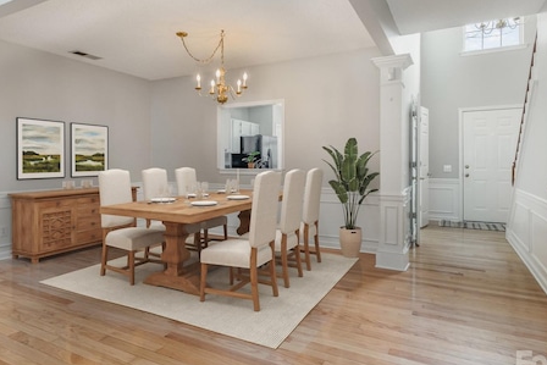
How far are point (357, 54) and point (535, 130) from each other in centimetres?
221

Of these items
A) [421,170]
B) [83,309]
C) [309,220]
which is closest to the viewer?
[83,309]

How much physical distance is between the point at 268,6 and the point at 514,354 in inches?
130

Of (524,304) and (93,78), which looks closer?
(524,304)

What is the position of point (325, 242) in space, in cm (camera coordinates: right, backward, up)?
(71, -518, -83)

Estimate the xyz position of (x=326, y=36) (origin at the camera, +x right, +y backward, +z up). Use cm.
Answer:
(63, -429, 178)

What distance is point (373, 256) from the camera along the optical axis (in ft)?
15.3

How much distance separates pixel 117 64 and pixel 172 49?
1.26 m

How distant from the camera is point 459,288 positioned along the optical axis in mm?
3496

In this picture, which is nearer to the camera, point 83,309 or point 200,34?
point 83,309

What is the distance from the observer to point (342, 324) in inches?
107

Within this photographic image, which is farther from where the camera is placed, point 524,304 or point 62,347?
point 524,304

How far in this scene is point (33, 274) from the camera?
3756 mm

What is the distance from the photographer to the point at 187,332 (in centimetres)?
253

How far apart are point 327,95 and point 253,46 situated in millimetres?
1258

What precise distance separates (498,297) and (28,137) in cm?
554

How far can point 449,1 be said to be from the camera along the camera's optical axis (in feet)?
10.6

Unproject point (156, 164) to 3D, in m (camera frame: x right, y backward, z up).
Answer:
(-2.17, -6.52, 0.35)

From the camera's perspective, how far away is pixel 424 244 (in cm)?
534

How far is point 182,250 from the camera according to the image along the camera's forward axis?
3.45 m

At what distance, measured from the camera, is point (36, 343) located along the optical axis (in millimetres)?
2320

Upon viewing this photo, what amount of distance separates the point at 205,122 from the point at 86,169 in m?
2.00

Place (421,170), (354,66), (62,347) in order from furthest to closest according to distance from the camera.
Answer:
(421,170)
(354,66)
(62,347)
